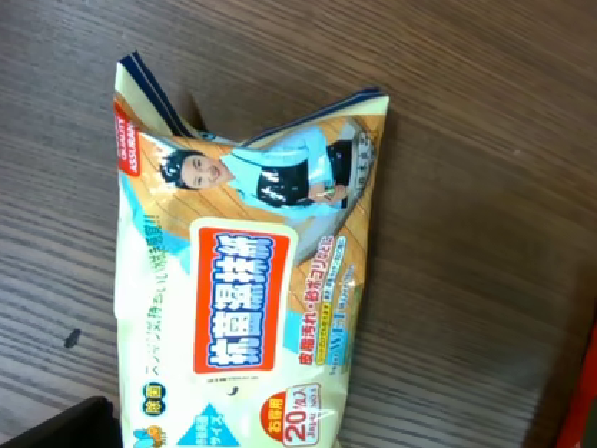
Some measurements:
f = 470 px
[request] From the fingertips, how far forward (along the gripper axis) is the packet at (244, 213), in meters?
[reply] 0.124 m
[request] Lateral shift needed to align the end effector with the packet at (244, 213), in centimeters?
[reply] left 4.7 cm
